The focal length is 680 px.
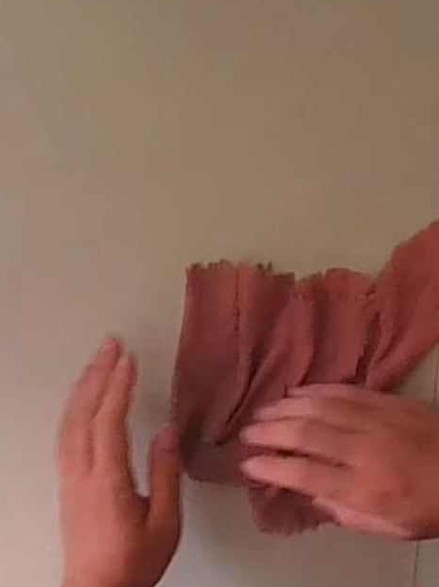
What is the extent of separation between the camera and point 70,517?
0.443 metres

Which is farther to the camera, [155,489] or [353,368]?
[353,368]

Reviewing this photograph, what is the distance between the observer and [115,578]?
1.371 ft

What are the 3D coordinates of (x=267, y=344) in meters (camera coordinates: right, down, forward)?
(0.036, 0.038, 0.503)

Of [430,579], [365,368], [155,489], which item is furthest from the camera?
[430,579]

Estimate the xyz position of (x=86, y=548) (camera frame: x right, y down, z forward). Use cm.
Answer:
(-8.4, 16.1, 42.6)

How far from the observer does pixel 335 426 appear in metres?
0.409

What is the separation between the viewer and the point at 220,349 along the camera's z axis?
1.658 ft

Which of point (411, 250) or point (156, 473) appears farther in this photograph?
point (411, 250)

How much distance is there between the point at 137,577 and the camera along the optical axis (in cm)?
42.6

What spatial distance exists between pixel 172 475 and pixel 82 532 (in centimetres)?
6.6

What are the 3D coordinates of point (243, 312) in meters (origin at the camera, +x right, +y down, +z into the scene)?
(0.018, 0.015, 0.502)

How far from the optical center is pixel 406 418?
40.2 centimetres

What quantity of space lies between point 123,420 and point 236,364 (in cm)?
10.6

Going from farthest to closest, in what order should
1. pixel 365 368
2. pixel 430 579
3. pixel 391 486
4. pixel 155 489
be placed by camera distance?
pixel 430 579 > pixel 365 368 > pixel 155 489 > pixel 391 486

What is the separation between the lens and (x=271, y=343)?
0.503m

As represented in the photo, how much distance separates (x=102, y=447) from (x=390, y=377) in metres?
0.211

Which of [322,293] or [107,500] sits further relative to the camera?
[322,293]

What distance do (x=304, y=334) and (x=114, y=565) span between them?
20.6cm

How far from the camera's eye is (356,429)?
0.405 metres

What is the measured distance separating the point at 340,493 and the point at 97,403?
16.2 centimetres

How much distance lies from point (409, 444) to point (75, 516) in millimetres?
220

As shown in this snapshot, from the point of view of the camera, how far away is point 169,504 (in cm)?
43.9
